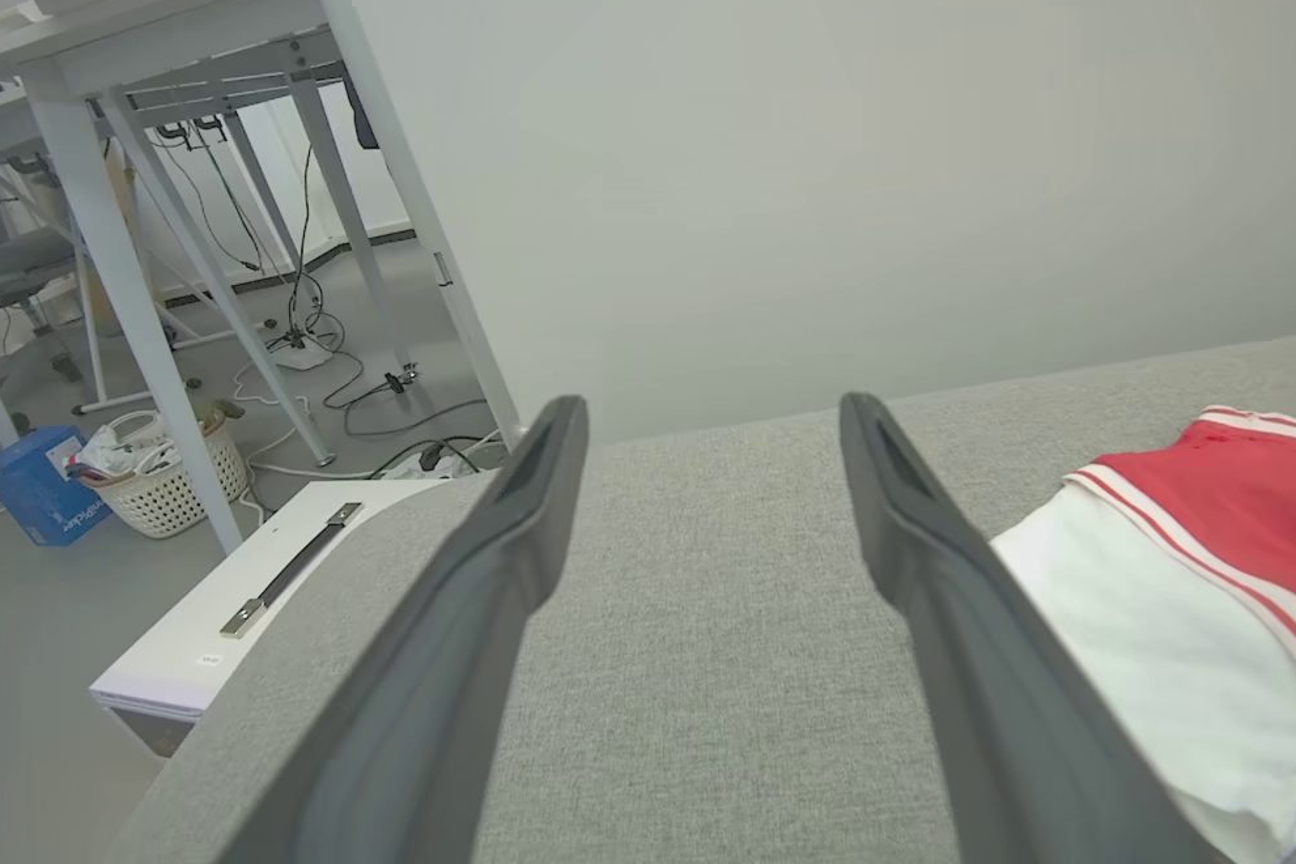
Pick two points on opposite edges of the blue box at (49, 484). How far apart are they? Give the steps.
Actual span ~ 21.1 cm
Endpoints: (20, 439), (81, 534)
Span in pixels = sqrt((81 - 20)**2 + (534 - 439)**2) = 113 px
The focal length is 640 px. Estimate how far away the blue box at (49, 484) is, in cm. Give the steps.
Depth = focal length * actual span / span in pixels = 640 * 21.1 / 113 = 119.5 cm
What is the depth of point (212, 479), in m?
0.94
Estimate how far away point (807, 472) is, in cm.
36.0
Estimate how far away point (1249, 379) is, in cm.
35.6
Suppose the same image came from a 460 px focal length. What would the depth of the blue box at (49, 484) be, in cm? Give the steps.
Depth = focal length * actual span / span in pixels = 460 * 21.1 / 113 = 85.9 cm
